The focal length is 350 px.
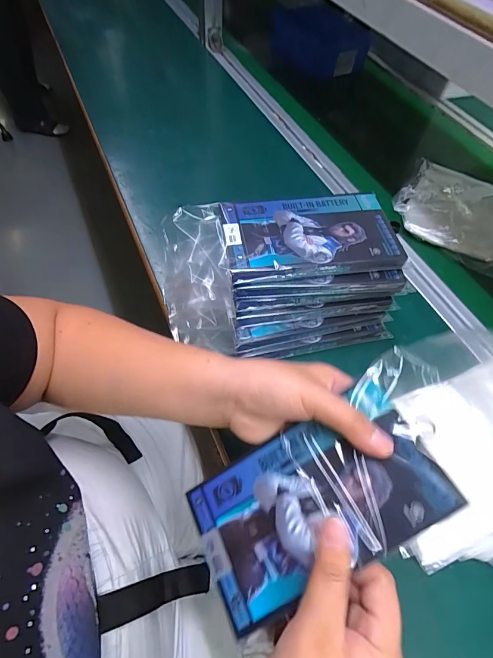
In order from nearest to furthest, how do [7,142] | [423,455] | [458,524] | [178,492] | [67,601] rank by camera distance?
[67,601]
[423,455]
[458,524]
[178,492]
[7,142]

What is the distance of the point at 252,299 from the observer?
0.332 meters

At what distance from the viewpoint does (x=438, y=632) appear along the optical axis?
0.261m

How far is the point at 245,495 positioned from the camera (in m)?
0.251

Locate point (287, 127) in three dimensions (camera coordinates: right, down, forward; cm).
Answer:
(7.3, -35.8, 62.8)

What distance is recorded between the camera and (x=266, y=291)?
327 mm

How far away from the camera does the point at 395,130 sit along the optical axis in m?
0.992

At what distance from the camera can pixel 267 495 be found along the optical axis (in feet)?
0.805

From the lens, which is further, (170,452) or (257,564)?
(170,452)

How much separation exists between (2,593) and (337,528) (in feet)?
0.579

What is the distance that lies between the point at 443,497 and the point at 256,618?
136mm

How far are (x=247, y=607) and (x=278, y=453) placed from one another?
0.307ft

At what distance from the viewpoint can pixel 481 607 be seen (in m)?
0.270

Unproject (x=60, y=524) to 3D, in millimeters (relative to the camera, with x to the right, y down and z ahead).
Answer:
(-104, 109, 198)

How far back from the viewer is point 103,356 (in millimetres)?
283

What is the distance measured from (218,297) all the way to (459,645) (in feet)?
1.075

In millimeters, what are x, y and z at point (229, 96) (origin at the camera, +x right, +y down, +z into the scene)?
(-40, -553, 842)

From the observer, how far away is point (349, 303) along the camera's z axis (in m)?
0.359

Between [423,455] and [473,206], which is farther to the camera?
[473,206]

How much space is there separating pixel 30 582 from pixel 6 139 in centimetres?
225.0

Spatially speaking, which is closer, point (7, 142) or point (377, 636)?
point (377, 636)

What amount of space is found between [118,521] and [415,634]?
252 millimetres

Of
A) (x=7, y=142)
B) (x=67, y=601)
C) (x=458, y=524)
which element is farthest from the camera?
(x=7, y=142)
